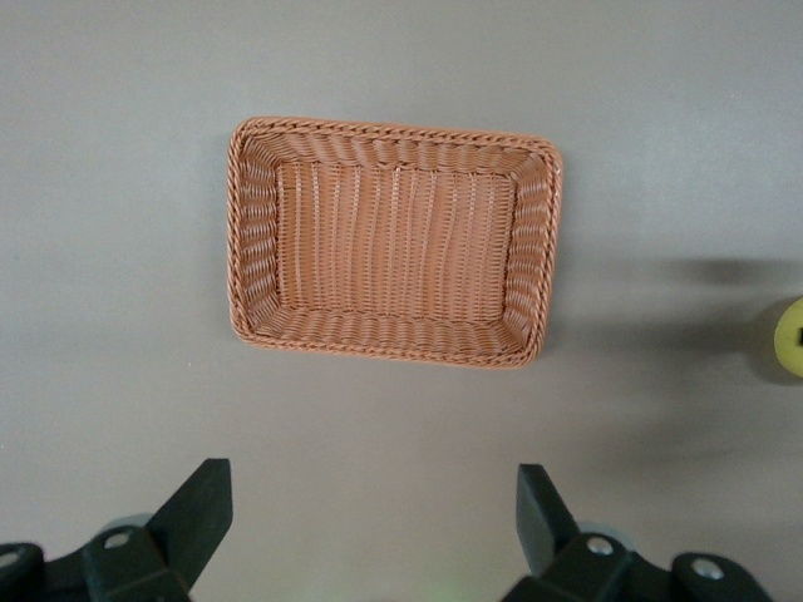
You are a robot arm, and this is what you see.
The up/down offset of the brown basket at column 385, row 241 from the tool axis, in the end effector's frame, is 10.2 centimeters up.
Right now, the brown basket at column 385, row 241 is 42.9 centimeters from the gripper tips.
